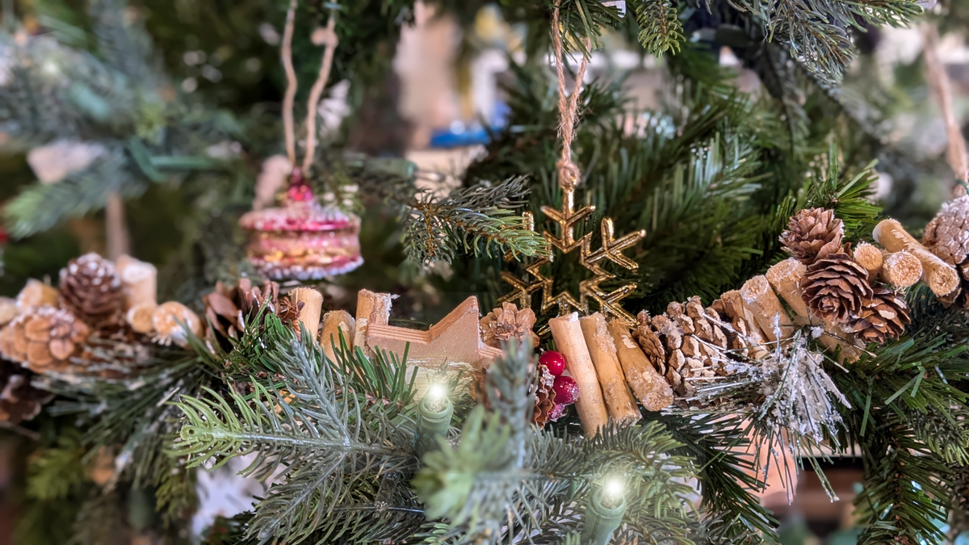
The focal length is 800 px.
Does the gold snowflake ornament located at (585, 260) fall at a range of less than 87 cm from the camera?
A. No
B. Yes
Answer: B
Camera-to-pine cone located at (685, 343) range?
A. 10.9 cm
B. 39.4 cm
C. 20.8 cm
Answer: B
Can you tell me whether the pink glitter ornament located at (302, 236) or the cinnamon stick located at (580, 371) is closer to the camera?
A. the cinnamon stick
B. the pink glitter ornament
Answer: A
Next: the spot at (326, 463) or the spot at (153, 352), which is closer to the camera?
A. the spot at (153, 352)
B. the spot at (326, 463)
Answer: B
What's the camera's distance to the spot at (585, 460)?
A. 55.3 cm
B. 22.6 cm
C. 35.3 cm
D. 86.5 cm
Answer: C
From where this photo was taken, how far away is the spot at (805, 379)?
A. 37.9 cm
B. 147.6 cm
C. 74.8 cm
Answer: A
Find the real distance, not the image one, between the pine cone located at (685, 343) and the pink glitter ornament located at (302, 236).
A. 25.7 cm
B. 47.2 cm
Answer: A
